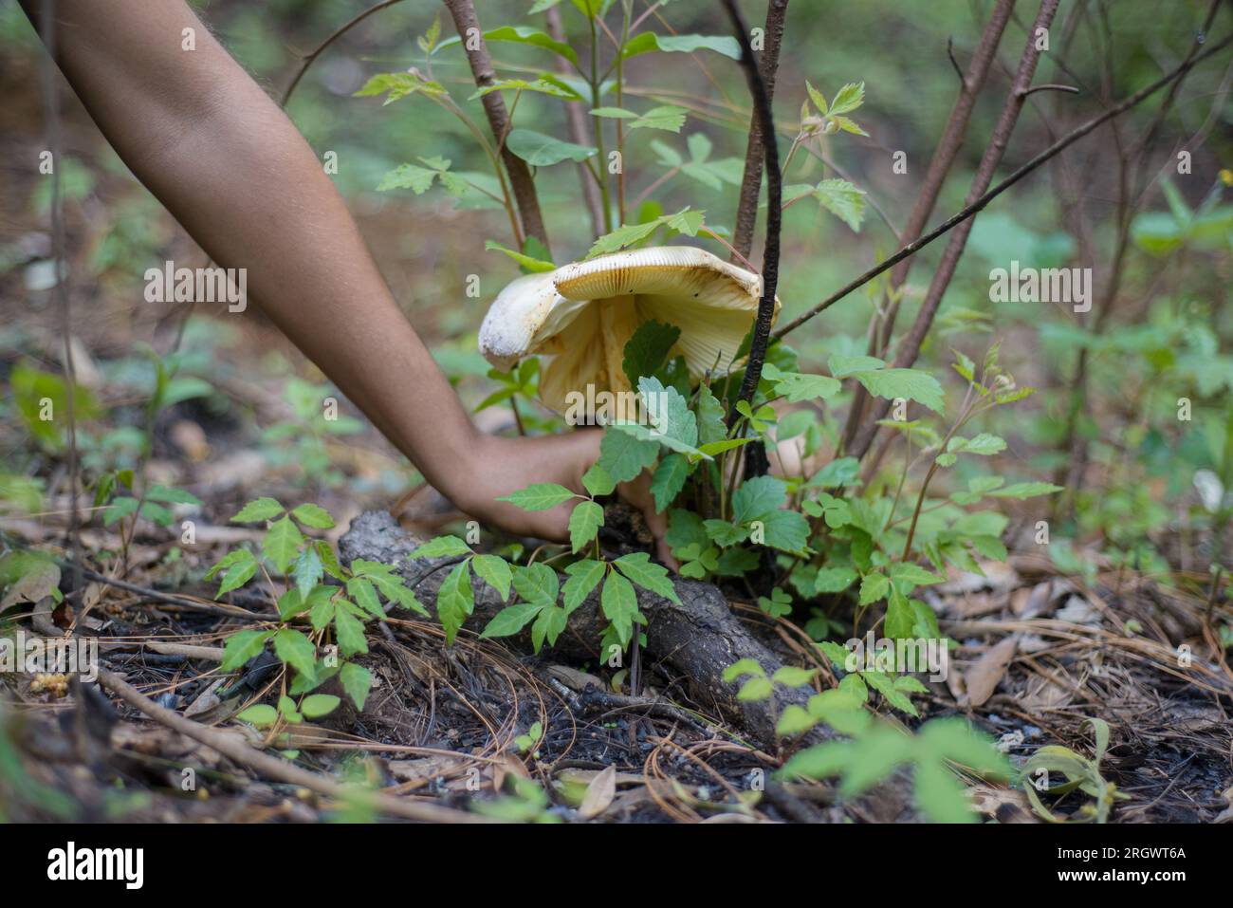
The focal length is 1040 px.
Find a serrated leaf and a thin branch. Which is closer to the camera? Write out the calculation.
Serrated leaf: pixel (455, 601), depth: about 57.5 cm
Thin branch: pixel (280, 765), depth: about 50.9 cm
Depths: 50.9 < 57.5
Closer to the camera: thin branch
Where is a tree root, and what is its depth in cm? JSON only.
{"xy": [670, 639], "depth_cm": 64.7}
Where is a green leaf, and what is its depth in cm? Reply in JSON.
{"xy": [646, 230], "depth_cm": 55.0}
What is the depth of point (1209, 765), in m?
0.633
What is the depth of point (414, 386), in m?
0.662
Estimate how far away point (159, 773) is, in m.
0.499
